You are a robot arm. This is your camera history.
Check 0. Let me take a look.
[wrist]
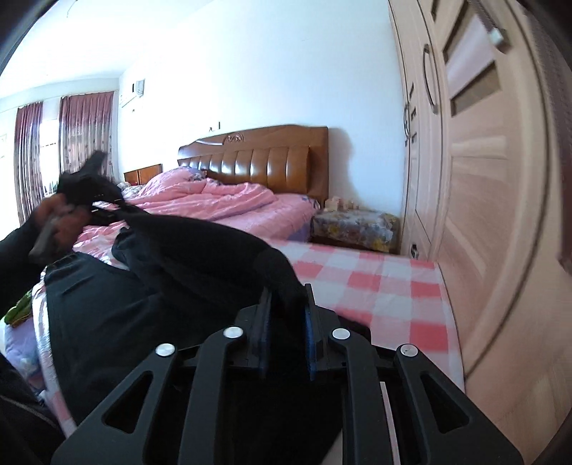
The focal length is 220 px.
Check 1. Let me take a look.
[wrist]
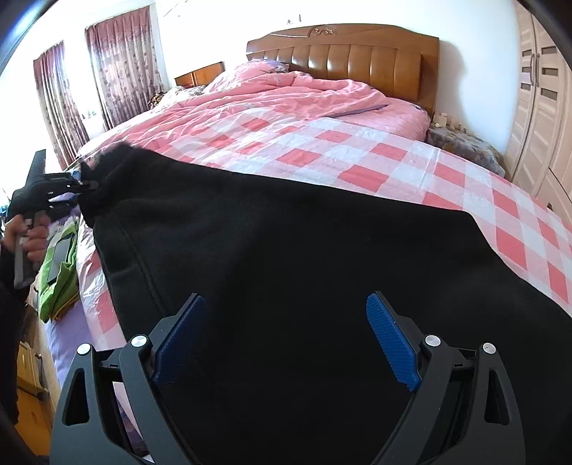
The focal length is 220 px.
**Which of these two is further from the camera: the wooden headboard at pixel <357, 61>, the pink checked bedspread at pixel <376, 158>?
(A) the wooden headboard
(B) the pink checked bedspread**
(A)

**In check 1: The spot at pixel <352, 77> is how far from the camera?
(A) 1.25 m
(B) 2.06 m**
(A)

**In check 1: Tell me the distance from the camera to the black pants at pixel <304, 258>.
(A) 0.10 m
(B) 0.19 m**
(B)

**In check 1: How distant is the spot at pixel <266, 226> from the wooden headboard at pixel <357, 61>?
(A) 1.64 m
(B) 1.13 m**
(A)

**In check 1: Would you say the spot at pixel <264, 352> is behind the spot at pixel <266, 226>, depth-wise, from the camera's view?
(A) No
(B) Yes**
(A)

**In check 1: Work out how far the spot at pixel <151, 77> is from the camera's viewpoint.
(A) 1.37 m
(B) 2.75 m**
(B)

